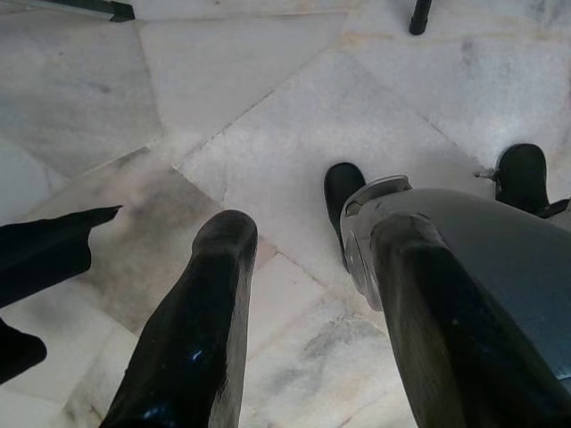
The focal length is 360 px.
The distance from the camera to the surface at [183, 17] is 54.9 cm.
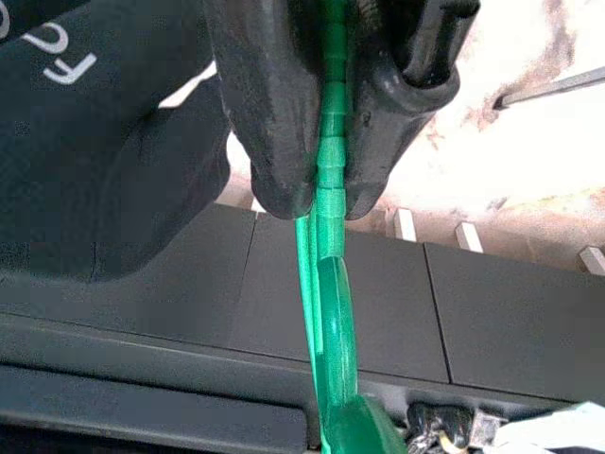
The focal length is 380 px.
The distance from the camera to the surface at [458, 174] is 100.9 cm.
